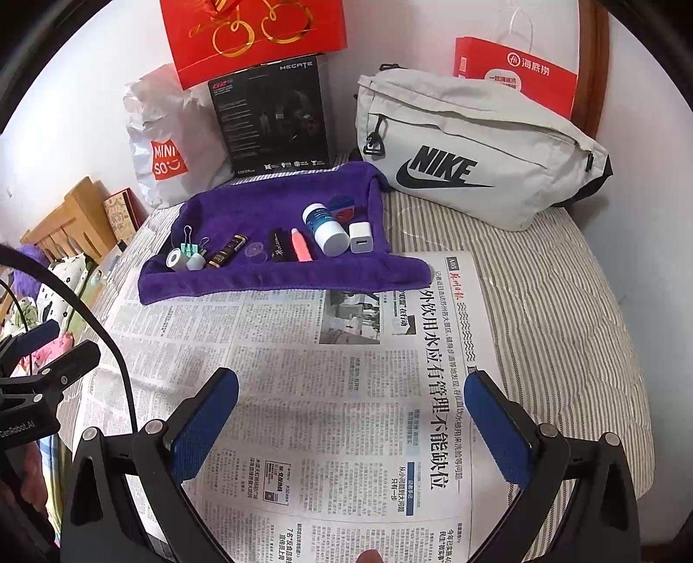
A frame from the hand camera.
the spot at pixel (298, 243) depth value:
0.33 m
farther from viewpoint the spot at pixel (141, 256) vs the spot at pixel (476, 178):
the spot at pixel (141, 256)
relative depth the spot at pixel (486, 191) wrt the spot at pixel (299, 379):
0.08 m
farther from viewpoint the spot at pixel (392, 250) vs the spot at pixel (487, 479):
the spot at pixel (392, 250)
